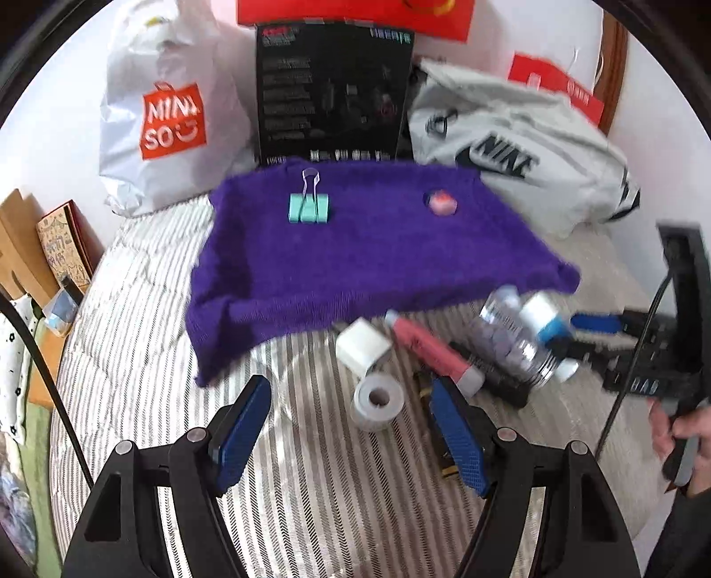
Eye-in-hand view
A helper must lay a rope straight from the camera to one object. Which requires the longest rope, the white charger cube at (x=361, y=346) or the teal binder clip? -> The teal binder clip.
Considering only the teal binder clip and the white charger cube at (x=361, y=346), is the teal binder clip in the background or the foreground? -> The background.
In image coordinates where y increases downward, which object has the smaller y value: the white charger cube at (x=361, y=346) or the teal binder clip? -> The teal binder clip.
